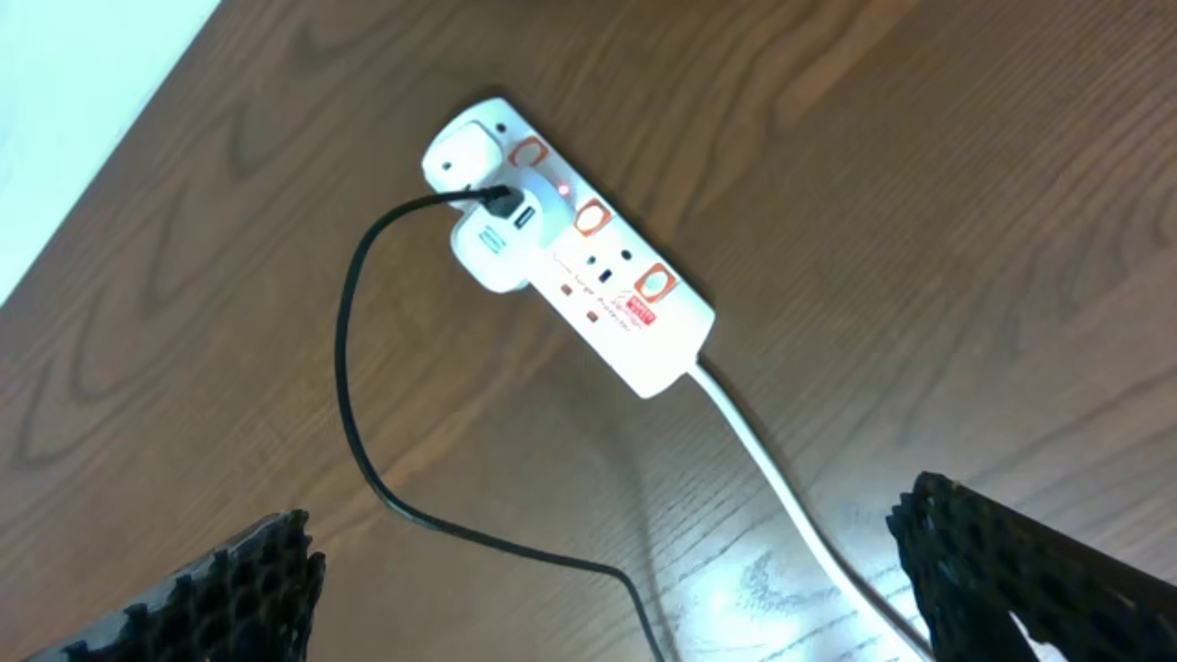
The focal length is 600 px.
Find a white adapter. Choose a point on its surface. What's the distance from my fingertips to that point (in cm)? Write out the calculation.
Where the fingertips would meet: at (581, 547), depth ≈ 9.5 cm
White adapter: at (561, 245), depth ≈ 35.1 cm
Forward = object depth − fingertip depth = 35.1 − 9.5 = 25.6 cm
Right of the fingertips ≈ -1.2 cm
Down from the fingertips ≈ -8.4 cm
Total distance = √(forward² + right² + down²) = √(25.6² + (-1.2)² + (-8.4)²) = 27.0 cm
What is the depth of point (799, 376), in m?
0.351
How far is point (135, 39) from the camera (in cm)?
41.0
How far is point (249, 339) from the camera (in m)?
0.440
